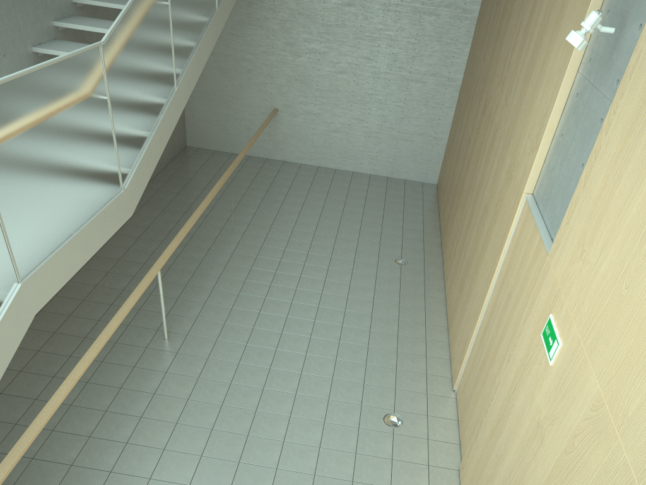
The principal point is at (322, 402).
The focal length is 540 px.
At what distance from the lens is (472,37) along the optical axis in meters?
8.33

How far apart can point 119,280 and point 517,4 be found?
5192 mm

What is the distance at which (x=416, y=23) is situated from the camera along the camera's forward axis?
8300mm

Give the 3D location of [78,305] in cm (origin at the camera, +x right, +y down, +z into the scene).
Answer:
(-270, -107, 592)

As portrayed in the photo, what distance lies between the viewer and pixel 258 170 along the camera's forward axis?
31.0ft

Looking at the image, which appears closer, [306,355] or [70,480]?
[70,480]

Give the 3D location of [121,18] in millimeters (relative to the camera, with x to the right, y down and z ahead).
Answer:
(-1462, -2785, 3887)

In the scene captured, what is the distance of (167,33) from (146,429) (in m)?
3.48

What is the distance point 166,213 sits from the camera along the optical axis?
7.83 meters

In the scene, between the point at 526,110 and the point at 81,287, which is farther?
the point at 81,287

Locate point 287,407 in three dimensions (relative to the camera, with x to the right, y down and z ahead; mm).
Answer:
(-331, 37, 5071)

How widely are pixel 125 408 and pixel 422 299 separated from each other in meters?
3.87

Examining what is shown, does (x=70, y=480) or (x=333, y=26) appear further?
(x=333, y=26)

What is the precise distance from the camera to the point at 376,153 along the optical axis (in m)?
9.63

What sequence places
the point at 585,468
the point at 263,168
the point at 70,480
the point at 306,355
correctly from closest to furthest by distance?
the point at 585,468, the point at 70,480, the point at 306,355, the point at 263,168

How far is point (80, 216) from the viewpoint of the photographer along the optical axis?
3790 millimetres

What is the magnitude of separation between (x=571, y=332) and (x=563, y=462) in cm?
69

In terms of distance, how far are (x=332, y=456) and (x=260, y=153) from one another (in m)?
7.39

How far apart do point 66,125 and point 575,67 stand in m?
3.36

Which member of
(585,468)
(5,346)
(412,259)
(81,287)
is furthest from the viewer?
(412,259)

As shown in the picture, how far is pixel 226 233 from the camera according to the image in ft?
24.7

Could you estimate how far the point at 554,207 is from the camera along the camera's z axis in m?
3.58

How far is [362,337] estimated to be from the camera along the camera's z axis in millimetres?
6033
